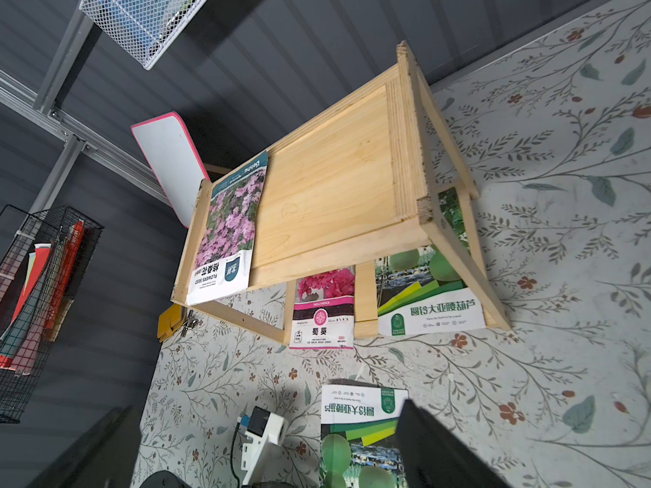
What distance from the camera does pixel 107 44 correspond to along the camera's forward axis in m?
0.53

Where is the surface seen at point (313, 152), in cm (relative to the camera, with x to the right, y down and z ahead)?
(-1.7, -9.2, 33.9)

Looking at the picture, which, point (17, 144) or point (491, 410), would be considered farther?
point (17, 144)

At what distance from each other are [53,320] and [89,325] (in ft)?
0.60

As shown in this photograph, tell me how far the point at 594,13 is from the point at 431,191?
43.4 cm

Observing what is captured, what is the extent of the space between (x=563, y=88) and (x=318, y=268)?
405 millimetres

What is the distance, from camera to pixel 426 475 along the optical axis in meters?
0.10

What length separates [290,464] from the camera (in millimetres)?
437

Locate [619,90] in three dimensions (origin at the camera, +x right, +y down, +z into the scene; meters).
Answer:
(0.321, -0.159, 0.414)

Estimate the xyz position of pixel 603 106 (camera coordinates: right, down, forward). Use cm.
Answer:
(30.7, -14.5, 41.6)

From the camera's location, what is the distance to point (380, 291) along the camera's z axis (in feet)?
1.46

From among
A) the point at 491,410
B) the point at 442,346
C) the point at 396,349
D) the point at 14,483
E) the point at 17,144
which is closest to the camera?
the point at 491,410

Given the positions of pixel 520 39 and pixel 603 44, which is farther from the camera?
pixel 520 39

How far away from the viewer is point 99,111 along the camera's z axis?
26.10 inches

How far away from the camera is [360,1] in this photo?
49.8 centimetres

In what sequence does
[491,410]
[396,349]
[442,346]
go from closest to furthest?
1. [491,410]
2. [442,346]
3. [396,349]

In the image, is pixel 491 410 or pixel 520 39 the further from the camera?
pixel 520 39

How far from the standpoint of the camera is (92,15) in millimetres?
392

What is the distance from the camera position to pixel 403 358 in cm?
41.7

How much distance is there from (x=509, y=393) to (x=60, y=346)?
82.0 cm

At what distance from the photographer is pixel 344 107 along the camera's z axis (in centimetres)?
33.5

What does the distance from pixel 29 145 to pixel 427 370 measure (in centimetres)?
91.0

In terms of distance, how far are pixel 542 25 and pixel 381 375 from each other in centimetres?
53.9
